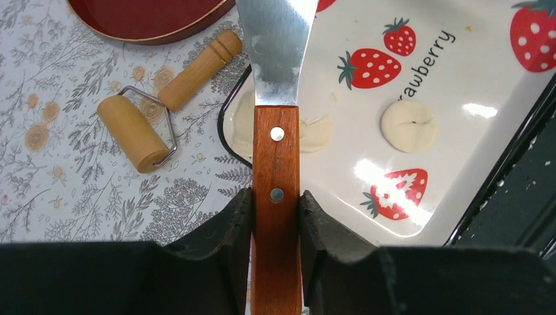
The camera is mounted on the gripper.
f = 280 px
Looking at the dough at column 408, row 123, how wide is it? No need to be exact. approximately 54 millimetres
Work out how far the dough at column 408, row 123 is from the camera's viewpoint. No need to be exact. approximately 284 millimetres
